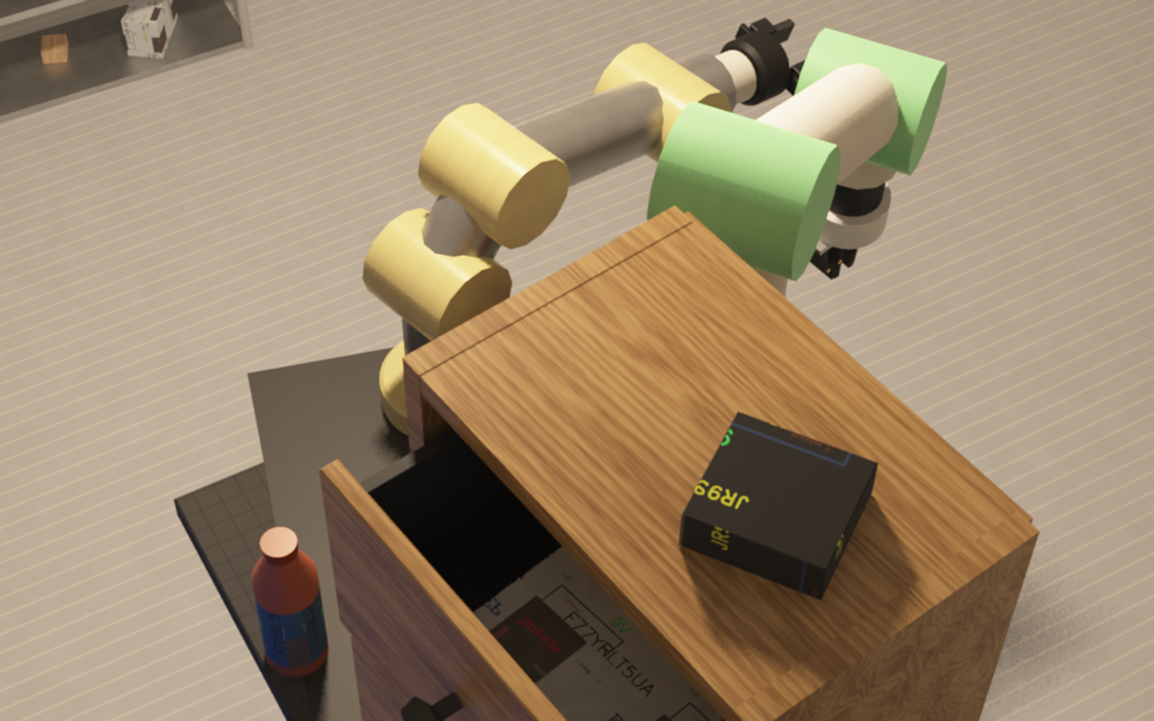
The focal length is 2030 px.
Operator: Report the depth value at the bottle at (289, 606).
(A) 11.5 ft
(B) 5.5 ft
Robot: (B) 5.5 ft
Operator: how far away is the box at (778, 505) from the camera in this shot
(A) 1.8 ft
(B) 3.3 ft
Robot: (B) 3.3 ft
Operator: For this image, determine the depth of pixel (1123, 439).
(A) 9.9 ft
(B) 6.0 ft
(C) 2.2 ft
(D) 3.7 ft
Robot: (A) 9.9 ft
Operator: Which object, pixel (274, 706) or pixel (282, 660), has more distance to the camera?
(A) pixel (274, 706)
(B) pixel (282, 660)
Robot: (A) pixel (274, 706)
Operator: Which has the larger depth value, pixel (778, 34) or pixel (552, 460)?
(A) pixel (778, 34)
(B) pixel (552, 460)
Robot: (A) pixel (778, 34)
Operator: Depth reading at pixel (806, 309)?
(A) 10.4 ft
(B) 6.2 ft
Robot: (A) 10.4 ft
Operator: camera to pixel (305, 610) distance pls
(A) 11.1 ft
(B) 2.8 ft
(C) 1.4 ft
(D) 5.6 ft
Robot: (D) 5.6 ft
